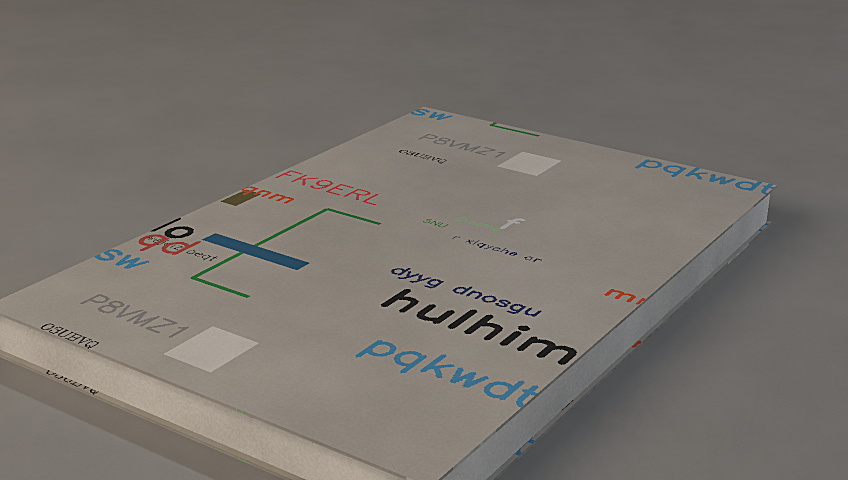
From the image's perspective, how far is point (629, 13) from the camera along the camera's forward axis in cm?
78.5

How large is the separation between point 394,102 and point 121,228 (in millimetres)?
184

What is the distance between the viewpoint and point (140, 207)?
49.3cm

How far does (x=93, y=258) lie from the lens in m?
0.41

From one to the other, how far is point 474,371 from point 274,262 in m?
0.09

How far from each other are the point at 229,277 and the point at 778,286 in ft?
0.61

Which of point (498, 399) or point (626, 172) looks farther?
point (626, 172)

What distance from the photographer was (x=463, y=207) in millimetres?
456

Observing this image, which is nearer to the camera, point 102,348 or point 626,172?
point 102,348

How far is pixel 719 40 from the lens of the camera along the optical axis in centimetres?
72.9

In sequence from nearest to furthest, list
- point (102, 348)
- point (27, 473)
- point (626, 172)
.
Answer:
point (27, 473), point (102, 348), point (626, 172)

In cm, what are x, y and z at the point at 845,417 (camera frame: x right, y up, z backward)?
(12.0, -5.0, -36.0)

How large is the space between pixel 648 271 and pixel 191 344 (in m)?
0.15

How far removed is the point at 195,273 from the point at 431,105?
0.24m

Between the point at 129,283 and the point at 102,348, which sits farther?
the point at 129,283

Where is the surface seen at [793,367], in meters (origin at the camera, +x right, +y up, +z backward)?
(0.112, -0.039, -0.385)

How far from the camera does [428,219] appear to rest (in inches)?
17.53

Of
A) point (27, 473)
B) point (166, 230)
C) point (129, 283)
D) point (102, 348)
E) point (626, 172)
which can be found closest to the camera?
point (27, 473)

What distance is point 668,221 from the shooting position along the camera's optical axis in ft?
1.46

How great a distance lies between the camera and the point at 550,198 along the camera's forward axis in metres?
0.46

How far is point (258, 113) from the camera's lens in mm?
599

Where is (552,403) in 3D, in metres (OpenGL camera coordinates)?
(0.036, -0.045, -0.353)
